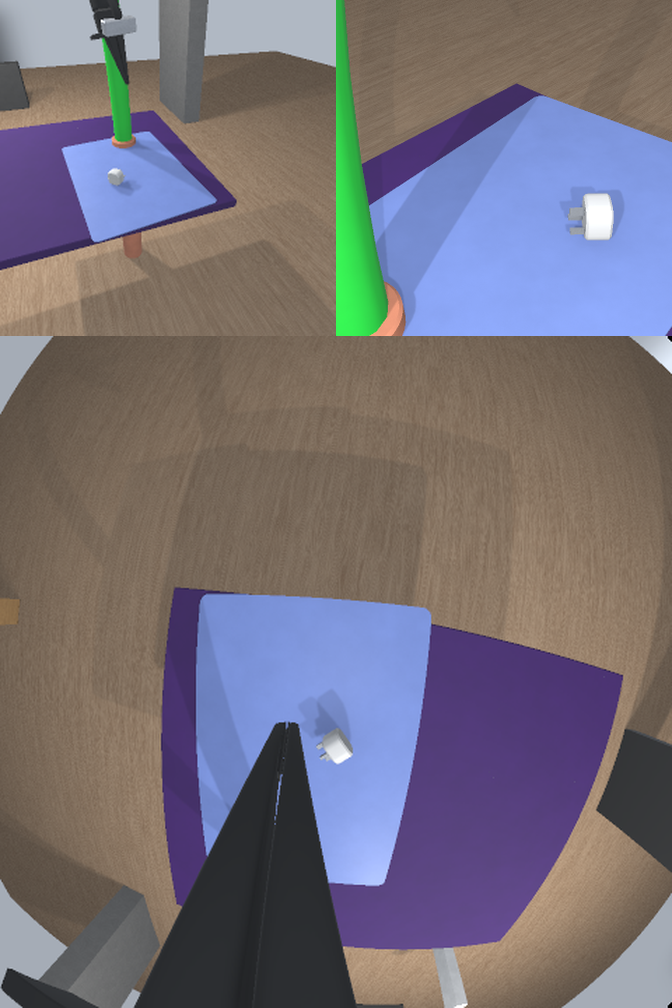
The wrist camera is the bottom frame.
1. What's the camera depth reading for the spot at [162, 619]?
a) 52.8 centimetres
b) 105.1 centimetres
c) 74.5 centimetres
b) 105.1 centimetres
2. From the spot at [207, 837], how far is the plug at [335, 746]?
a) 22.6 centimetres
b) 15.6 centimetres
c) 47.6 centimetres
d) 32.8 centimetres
d) 32.8 centimetres
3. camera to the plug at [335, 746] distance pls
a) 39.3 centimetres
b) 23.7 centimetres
a) 39.3 centimetres
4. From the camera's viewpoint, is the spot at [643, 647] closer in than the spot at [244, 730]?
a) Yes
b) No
b) No
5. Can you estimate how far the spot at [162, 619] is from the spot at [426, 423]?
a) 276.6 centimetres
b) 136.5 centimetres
b) 136.5 centimetres
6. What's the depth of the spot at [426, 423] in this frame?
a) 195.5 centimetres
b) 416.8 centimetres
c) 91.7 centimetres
c) 91.7 centimetres
